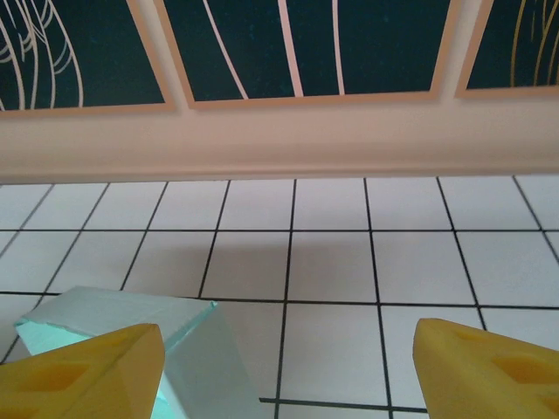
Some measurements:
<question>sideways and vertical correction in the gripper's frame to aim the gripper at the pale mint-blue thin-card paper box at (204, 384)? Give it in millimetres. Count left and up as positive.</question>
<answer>(+38, -73)</answer>
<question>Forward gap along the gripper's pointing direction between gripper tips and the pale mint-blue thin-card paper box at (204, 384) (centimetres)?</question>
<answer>4.1</answer>
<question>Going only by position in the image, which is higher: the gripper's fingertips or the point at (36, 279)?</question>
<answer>the point at (36, 279)</answer>
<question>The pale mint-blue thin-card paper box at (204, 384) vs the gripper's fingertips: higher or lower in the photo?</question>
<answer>lower</answer>
